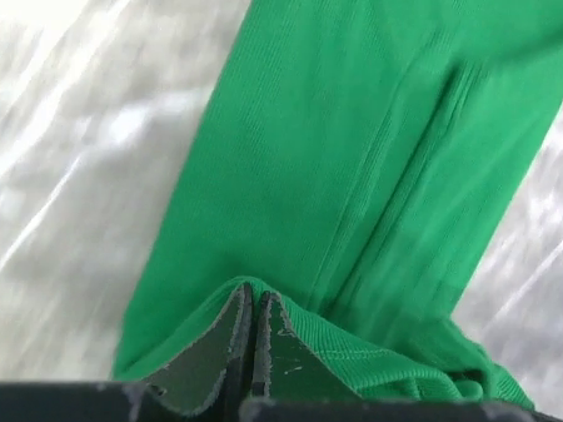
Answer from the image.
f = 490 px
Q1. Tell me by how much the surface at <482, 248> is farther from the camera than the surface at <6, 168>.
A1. ~11 cm.

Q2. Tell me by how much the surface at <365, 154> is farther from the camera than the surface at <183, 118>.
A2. ~4 cm.

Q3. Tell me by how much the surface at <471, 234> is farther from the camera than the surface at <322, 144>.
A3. ~5 cm.

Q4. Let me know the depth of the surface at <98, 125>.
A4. ~20 cm.

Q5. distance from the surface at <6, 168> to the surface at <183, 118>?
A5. ~7 cm.

